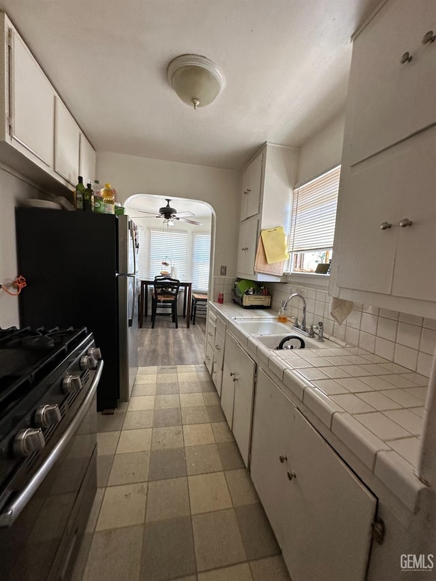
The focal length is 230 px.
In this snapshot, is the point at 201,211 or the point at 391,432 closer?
the point at 391,432

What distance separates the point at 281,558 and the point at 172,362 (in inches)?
82.2

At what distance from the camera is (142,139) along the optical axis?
6.81ft

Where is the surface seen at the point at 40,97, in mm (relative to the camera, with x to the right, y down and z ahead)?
(-1013, -1101, 1304)

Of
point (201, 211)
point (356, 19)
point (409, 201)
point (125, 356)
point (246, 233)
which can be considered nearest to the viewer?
point (409, 201)

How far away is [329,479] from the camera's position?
0.69 meters

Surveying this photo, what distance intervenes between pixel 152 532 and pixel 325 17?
2.45m

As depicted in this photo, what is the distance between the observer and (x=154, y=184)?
247 cm

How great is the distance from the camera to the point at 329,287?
3.91 feet

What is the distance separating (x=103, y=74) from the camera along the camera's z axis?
136 centimetres

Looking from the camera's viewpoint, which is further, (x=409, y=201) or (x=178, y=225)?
(x=178, y=225)

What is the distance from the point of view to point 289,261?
214 centimetres

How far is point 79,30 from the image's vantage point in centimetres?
111

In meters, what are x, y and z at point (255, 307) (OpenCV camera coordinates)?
(0.39, 0.18, 2.37)

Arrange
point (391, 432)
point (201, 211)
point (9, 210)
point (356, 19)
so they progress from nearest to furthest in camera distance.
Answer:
point (391, 432)
point (356, 19)
point (9, 210)
point (201, 211)

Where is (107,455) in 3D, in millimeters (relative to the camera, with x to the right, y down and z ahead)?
(-721, 1073, 1486)

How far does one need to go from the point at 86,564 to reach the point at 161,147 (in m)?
2.80

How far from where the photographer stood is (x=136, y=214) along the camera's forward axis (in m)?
4.79

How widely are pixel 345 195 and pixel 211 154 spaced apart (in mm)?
1668

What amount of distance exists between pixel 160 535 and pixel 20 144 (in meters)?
2.01

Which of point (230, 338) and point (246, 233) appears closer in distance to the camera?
point (230, 338)

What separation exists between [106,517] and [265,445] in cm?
86

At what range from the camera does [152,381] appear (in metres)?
2.41
